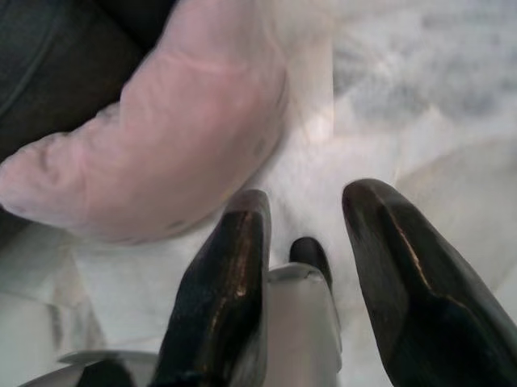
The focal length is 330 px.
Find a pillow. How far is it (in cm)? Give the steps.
Location: (169, 153)
Opposite edges: (64, 227), (269, 41)
Span in pixels = √((269 − 64)² + (227 − 41)²) = 277 px
Physical span ≈ 37.2 cm
Distance = focal length × physical span ÷ span in pixels = 330 × 37.2 ÷ 277 = 44.3 cm
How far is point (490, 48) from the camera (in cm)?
63.9
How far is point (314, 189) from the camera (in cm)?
65.4
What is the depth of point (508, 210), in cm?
61.7
